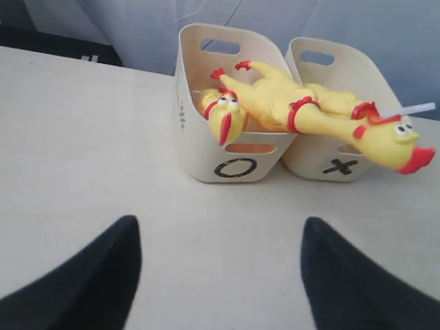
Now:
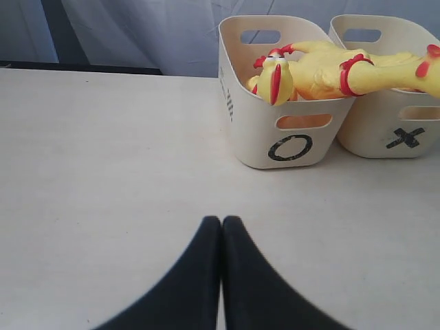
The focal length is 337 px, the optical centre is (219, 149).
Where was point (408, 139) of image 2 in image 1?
[342, 168]
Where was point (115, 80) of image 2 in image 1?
[63, 65]
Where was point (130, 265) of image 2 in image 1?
hidden
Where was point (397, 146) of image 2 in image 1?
[332, 172]
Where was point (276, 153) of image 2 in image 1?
[222, 171]
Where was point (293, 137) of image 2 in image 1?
[239, 160]
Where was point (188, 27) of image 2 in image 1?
[149, 14]
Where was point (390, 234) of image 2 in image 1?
hidden
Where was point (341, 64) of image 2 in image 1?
[290, 104]
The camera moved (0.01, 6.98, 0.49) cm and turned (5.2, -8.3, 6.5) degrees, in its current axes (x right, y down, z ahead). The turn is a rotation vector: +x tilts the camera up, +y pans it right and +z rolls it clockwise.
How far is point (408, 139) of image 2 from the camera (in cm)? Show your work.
Match in image 1: (342, 168)
Lens distortion: small
With the camera's turn undone = (342, 168) rotated by (-5.2, 8.3, -6.5) degrees = (405, 183)
Shift in y = 183 - 139 = 44 px
Pixels from centre = 183 - 149 = 34 px
Depth = (focal length * move down - pixels from centre * move ahead) / shift = (337 * 6.98 - 34 * 0.49) / 44 = (2352.26 - 16.66) / 44 = 2335.6 / 44 = 53.1 cm
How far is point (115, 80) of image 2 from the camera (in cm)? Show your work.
Match in image 1: (63, 65)
Lens distortion: small
With the camera's turn undone = (63, 65) rotated by (-5.2, 8.3, -6.5) degrees = (115, 115)
Shift in y = 115 - 80 = 35 px
Pixels from centre = 115 - 149 = -34 px
Depth = (focal length * move down - pixels from centre * move ahead) / shift = (337 * 6.98 - (-34) * 0.49) / 35 = (2352.26 - (-16.66)) / 35 = 2368.92 / 35 = 67.7 cm
